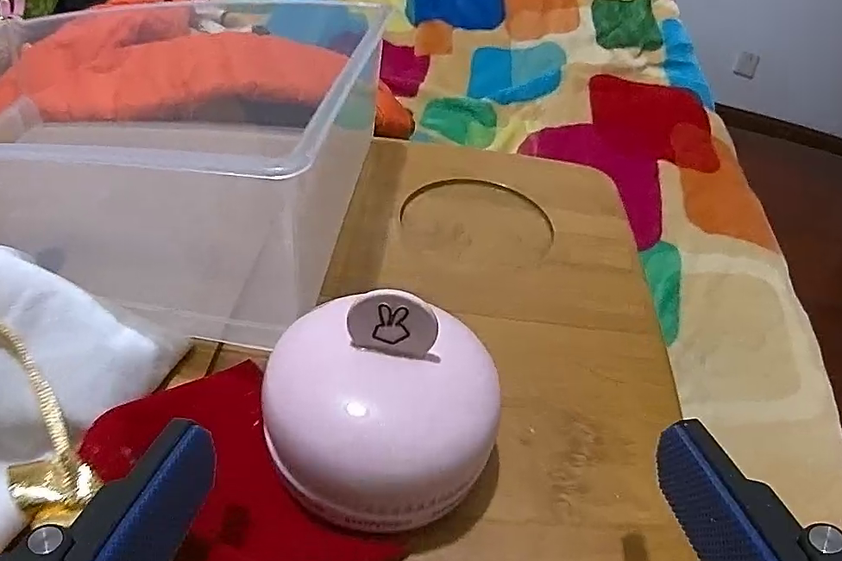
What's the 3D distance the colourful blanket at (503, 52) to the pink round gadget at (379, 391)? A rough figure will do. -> About 63 cm
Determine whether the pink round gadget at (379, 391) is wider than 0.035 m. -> Yep
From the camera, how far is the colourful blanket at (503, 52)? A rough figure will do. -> About 65 cm
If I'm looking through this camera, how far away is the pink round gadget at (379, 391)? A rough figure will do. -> About 11 cm
